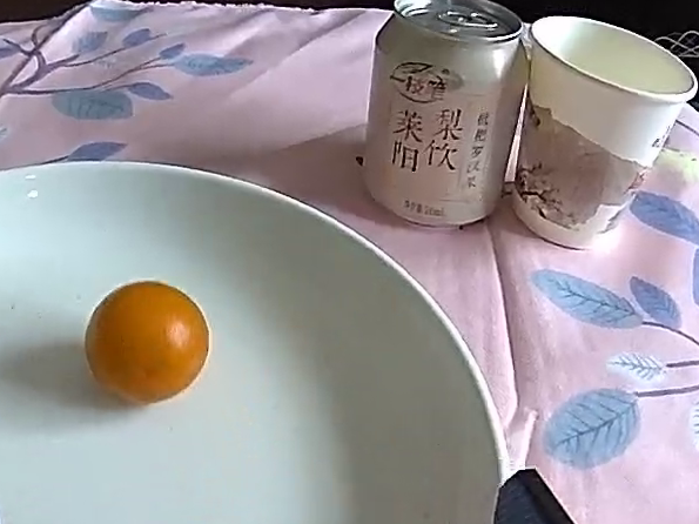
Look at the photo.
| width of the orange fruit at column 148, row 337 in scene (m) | 0.04 |
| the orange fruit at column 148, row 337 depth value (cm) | 21 |
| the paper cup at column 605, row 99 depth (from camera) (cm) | 24 |
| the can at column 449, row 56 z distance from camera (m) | 0.26 |
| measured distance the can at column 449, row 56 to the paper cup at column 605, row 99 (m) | 0.06 |
